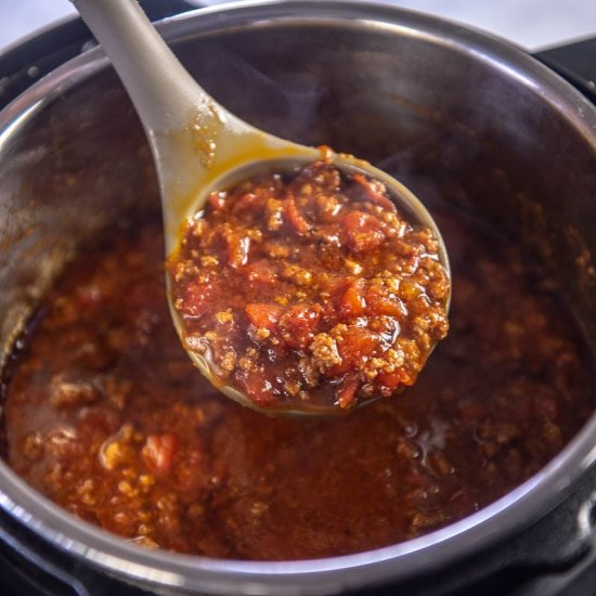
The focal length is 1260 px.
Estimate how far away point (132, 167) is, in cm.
46.1
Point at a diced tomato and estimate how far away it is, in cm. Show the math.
Pixel: (362, 232)
Endpoints: (344, 217), (379, 245)
Size in pixels = sqrt((379 - 344)^2 + (245 - 217)^2) = 45 px
True size ≈ 1.4 cm
Depth = focal length * true size / size in pixels = 1260 * 1.4 / 45 = 39.2 cm
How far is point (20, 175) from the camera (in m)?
0.414
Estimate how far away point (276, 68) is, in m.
0.442
